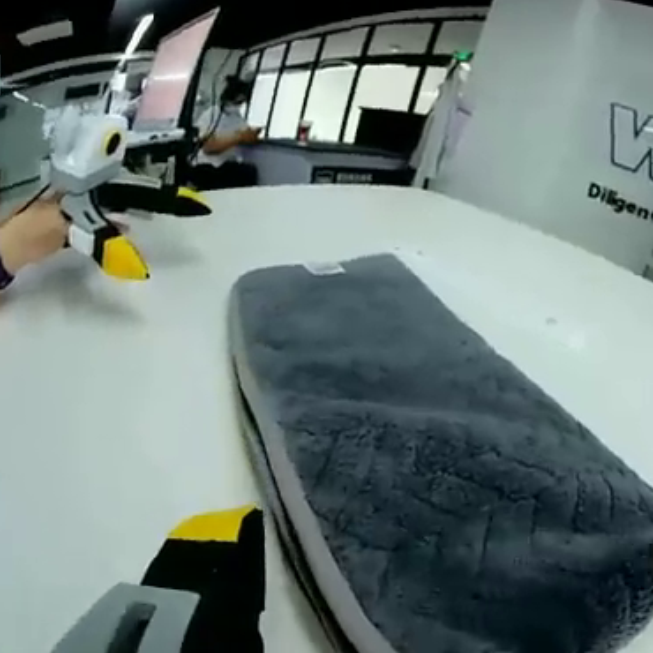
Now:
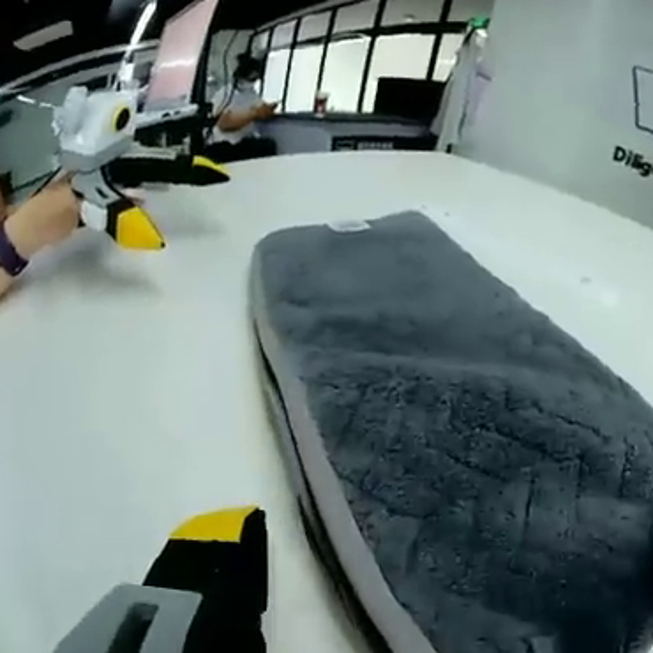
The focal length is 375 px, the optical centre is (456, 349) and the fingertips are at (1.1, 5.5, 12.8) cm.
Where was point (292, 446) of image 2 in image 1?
[272, 484]
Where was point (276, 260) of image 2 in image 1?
[253, 299]
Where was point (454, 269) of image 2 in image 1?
[425, 314]
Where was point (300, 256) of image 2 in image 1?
[277, 298]
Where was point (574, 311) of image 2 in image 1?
[540, 354]
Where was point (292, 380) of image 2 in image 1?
[270, 424]
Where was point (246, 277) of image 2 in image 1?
[225, 310]
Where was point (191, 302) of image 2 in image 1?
[172, 331]
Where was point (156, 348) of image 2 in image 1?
[139, 376]
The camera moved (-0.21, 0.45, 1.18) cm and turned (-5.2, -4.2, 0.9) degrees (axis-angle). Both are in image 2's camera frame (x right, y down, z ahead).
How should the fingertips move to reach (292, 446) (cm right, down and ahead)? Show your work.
In image 1: (272, 484)
Lens distortion: too large to triangulate
Depth ≈ 14.6 cm
Right of the camera ≈ -7.0 cm
Down from the camera ≈ 4.2 cm
Offset = (right, down, depth) - fingertips = (-7.0, 4.2, 14.6) - (1.1, 5.5, 12.8) = (-8.1, -1.3, 1.8) cm
Would the fingertips close on that exact spot? no
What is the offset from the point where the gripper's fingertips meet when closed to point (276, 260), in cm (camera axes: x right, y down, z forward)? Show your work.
In image 1: (253, 299)
Lens distortion: too large to triangulate
Depth ≈ 23.7 cm
Right of the camera ≈ -12.8 cm
Down from the camera ≈ -6.3 cm
Offset = (right, down, depth) - fingertips = (-12.8, -6.3, 23.7) - (1.1, 5.5, 12.8) = (-13.9, -11.8, 10.9) cm
Would the fingertips close on that exact spot? no
